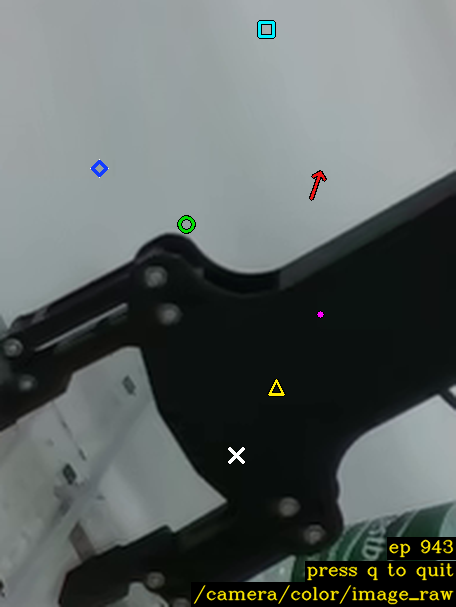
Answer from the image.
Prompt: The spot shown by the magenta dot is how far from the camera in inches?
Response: Roughly 13.2 inches

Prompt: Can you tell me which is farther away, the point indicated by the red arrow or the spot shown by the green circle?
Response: The point indicated by the red arrow

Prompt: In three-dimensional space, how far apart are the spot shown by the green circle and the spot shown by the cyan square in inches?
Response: Roughly 4.9 inches

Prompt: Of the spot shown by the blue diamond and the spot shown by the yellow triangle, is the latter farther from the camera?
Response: No

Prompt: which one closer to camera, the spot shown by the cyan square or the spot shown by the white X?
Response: The spot shown by the white X

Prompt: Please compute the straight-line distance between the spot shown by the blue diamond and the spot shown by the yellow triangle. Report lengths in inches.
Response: Roughly 6.0 inches

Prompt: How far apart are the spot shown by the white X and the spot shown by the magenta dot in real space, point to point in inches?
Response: Roughly 1.6 inches

